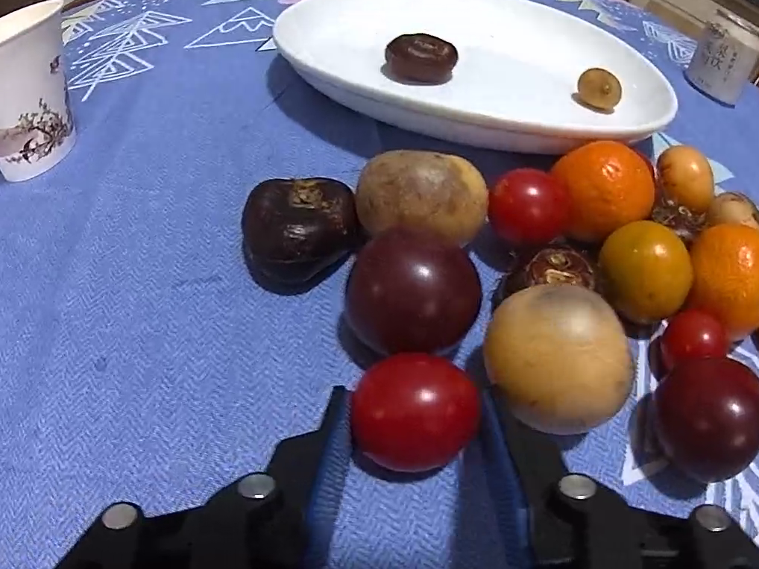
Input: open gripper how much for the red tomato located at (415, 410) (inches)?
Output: 1.3 in
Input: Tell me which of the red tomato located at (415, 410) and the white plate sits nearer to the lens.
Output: The red tomato
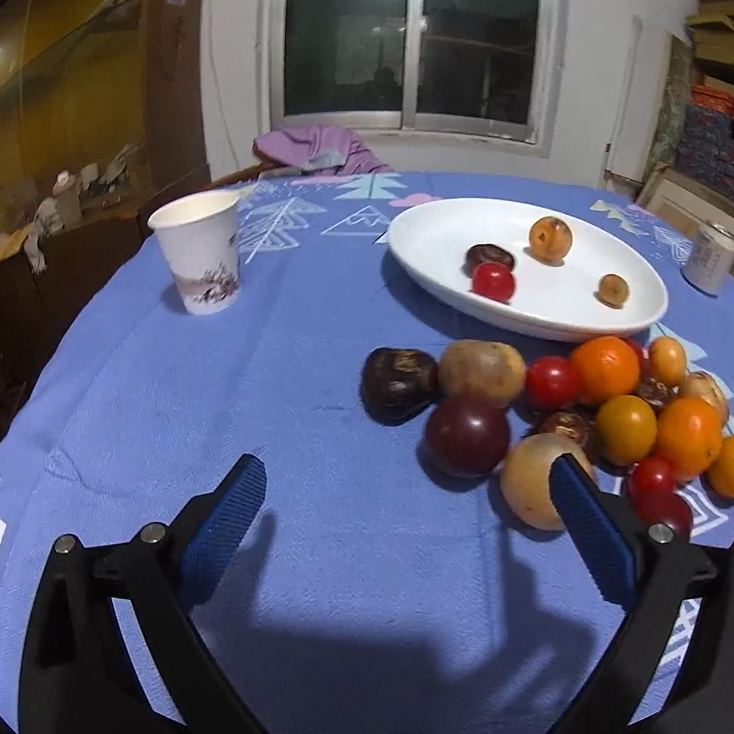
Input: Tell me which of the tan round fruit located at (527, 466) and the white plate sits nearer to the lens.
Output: The tan round fruit
